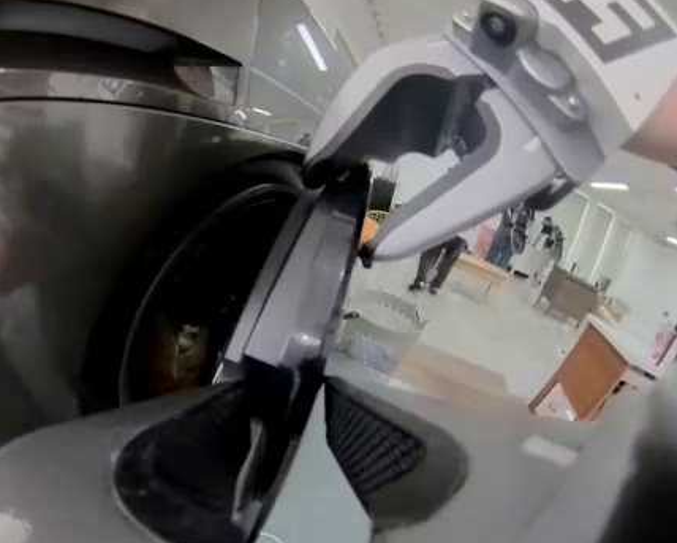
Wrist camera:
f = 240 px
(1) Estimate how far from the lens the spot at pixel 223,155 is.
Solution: roughly 0.128 m
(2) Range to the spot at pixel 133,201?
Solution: roughly 0.082 m
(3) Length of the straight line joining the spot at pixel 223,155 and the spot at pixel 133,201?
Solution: roughly 0.066 m
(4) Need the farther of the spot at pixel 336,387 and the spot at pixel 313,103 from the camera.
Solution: the spot at pixel 313,103
